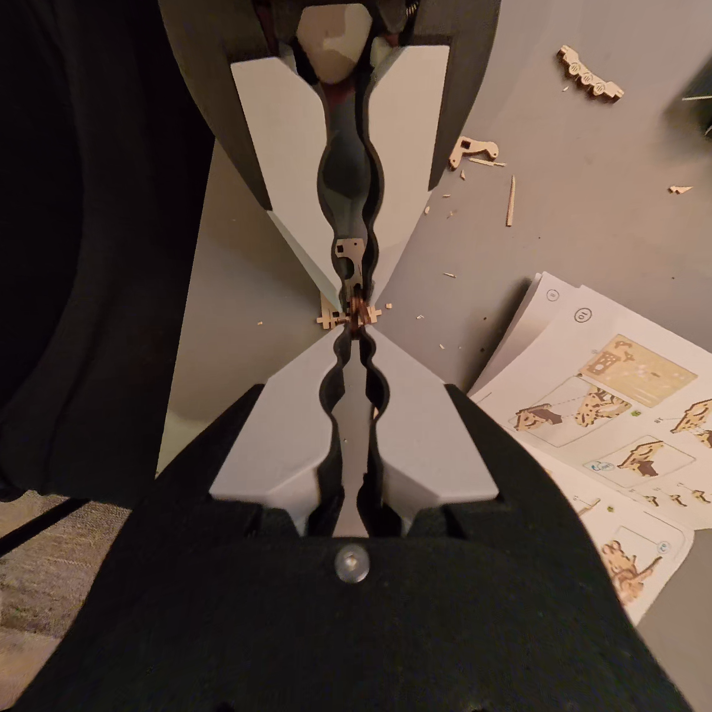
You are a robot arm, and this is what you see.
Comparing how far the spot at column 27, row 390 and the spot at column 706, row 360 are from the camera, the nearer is the spot at column 706, row 360.
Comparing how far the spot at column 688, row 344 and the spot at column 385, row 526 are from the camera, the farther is the spot at column 385, row 526.
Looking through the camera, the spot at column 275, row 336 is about 6.9 inches away.
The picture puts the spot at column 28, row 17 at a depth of 5.4 inches.
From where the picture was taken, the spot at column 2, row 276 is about 5.7 inches away.
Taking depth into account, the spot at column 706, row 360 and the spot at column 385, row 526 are 6.8 inches apart.
